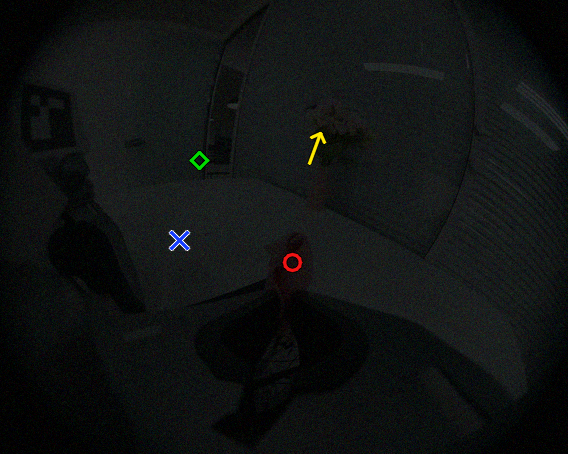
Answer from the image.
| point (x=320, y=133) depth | 25 cm |
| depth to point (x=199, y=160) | 138 cm |
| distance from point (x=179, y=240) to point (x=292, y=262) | 18 cm |
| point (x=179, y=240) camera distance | 18 cm |
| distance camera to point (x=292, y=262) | 10 cm |
